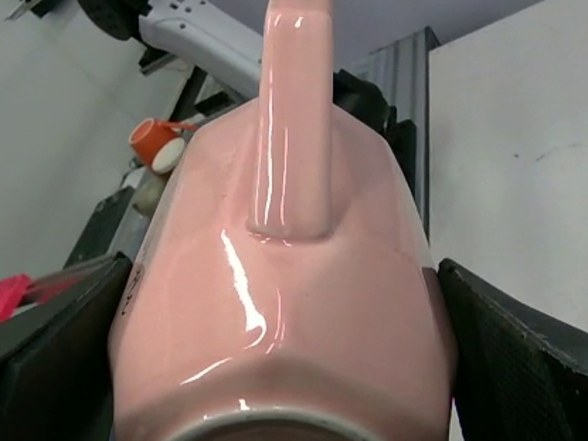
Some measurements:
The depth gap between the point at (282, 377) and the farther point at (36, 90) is 250 centimeters.
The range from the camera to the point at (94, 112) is 283 centimeters.
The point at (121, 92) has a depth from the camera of 299 centimeters.
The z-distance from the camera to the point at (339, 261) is 10 centimeters.
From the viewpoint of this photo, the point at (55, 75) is 268 centimeters away.
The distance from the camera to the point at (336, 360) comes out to 9 centimeters.
